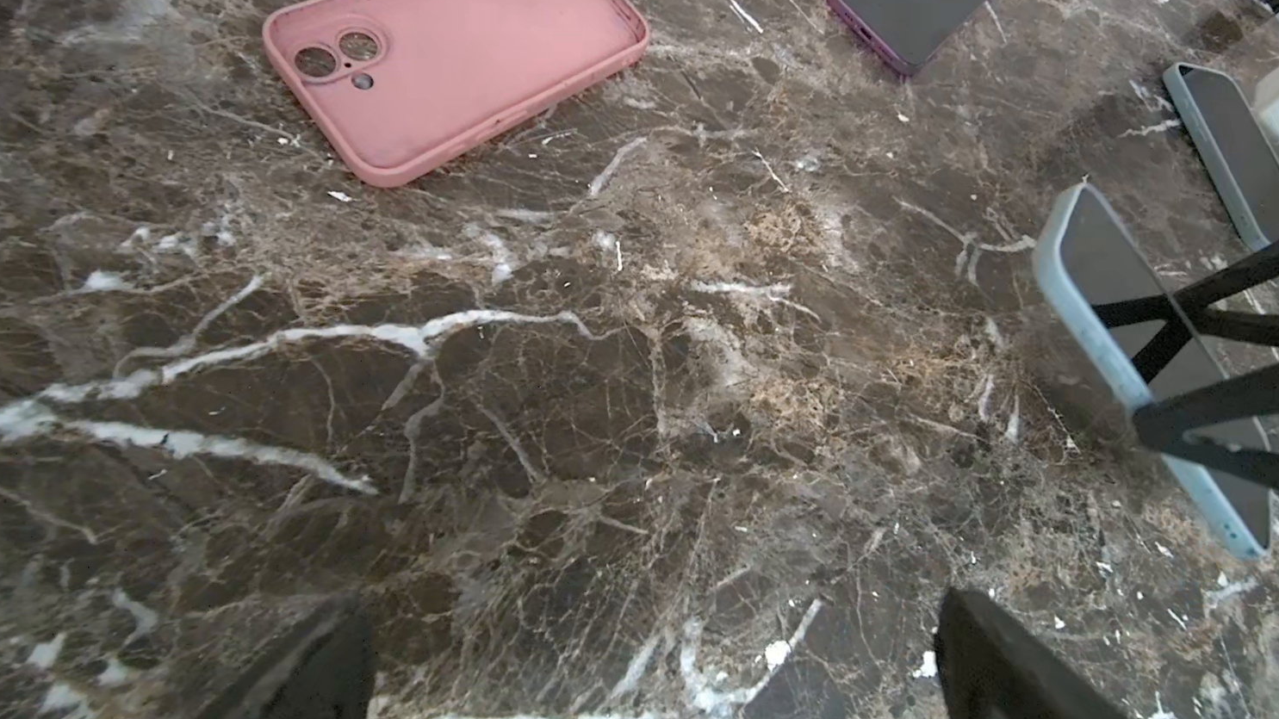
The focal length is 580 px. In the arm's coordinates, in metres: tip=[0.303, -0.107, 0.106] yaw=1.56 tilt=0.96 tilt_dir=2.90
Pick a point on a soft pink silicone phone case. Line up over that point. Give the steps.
Soft pink silicone phone case: pixel (501, 28)
Where the gripper would land: (550, 623)
Offset right in the picture ≈ -0.038 m
Offset up in the picture ≈ 0.219 m
Picture right, in the arm's axes = (cos(yaw), sin(yaw)) = (cos(1.56), sin(1.56)) = (0.011, 1.000)
Picture up, in the arm's axes = (-sin(yaw), cos(yaw)) = (-1.000, 0.011)
Move = offset right * picture right + offset up * picture up = -0.038 * (0.011, 1.000) + 0.219 * (-1.000, 0.011) = (-0.219, -0.036) m
New position = tip + move = (0.303, -0.107) + (-0.219, -0.036) = (0.084, -0.143) m
Length of the move = sqrt((-0.219)^2 + (-0.036)^2) = 0.222 m
Lined up already (within 0.02 m)? 0.222 >= 0.02, so no
